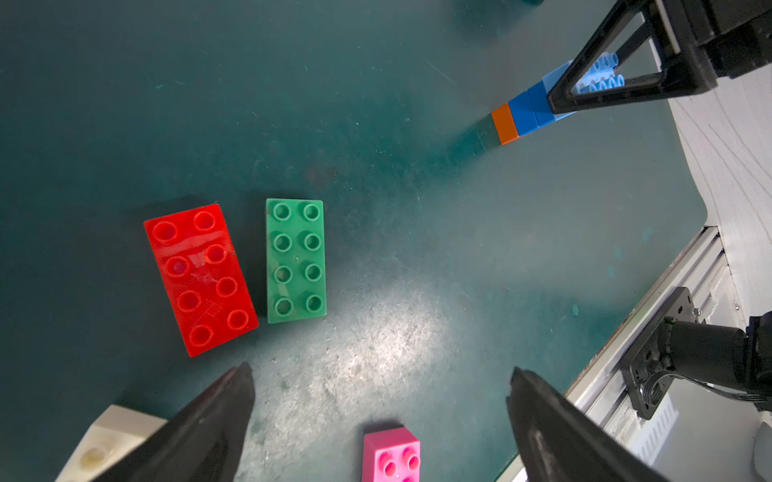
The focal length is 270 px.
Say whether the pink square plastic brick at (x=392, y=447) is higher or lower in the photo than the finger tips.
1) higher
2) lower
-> 2)
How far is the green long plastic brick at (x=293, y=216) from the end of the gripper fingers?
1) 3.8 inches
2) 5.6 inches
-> 1)
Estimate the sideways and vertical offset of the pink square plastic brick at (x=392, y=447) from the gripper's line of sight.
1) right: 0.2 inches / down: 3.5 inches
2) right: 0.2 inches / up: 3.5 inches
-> 1)
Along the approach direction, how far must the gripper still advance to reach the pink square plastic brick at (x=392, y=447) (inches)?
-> 1.1 inches
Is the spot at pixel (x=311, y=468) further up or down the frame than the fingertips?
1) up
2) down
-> 2)
